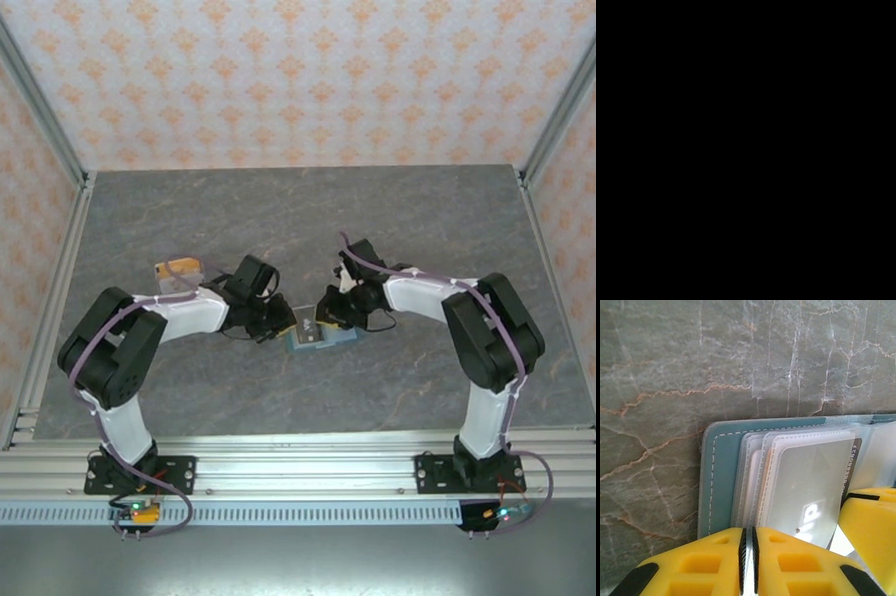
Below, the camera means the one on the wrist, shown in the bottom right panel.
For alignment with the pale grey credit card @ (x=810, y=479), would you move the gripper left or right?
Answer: right
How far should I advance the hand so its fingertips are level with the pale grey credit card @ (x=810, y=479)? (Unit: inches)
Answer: 0.6
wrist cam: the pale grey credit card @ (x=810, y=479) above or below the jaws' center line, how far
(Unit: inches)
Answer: up 0.7
